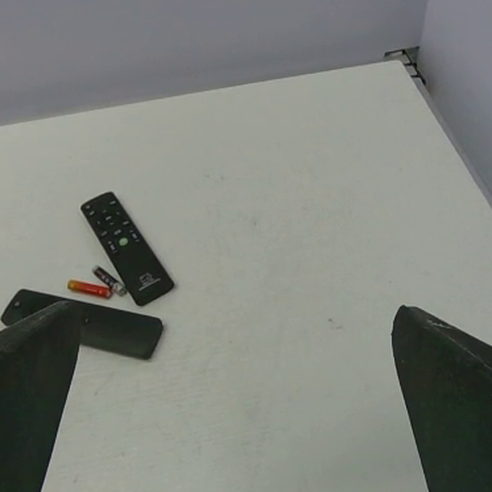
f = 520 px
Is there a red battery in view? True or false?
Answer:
true
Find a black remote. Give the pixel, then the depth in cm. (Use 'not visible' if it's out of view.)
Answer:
125,248, 50.1 cm
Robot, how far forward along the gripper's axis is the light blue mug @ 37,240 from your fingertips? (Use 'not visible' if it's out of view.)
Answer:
not visible
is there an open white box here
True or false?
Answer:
false
